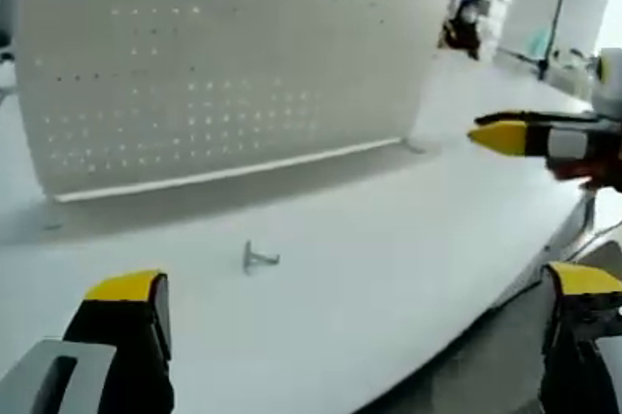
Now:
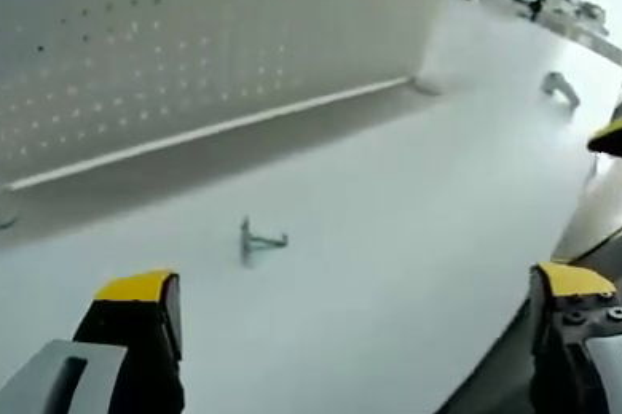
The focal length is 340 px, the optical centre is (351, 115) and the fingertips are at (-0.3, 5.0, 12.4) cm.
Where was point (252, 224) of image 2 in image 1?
[253, 244]
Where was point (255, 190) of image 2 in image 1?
[263, 221]
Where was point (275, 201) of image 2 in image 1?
[279, 230]
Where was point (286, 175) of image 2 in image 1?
[287, 212]
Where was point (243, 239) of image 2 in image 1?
[245, 256]
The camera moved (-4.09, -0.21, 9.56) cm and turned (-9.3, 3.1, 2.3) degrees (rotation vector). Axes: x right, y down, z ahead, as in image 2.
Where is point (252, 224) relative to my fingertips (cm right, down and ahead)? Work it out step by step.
Same point in image 1: (253, 244)
Lens distortion: too large to triangulate
Depth by eye ≈ 30.4 cm
Right of the camera ≈ -9.4 cm
Down from the camera ≈ 10.4 cm
Offset = (right, down, depth) - fingertips = (-9.4, 10.4, 30.4) - (-0.3, 5.0, 12.4) = (-9.1, 5.4, 18.0) cm
Would the fingertips close on that exact spot? no
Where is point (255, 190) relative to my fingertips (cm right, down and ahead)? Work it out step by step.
Same point in image 1: (263, 221)
Lens distortion: too large to triangulate
Depth by eye ≈ 34.2 cm
Right of the camera ≈ -10.0 cm
Down from the camera ≈ 7.9 cm
Offset = (right, down, depth) - fingertips = (-10.0, 7.9, 34.2) - (-0.3, 5.0, 12.4) = (-9.7, 2.9, 21.8) cm
Would the fingertips close on that exact spot? no
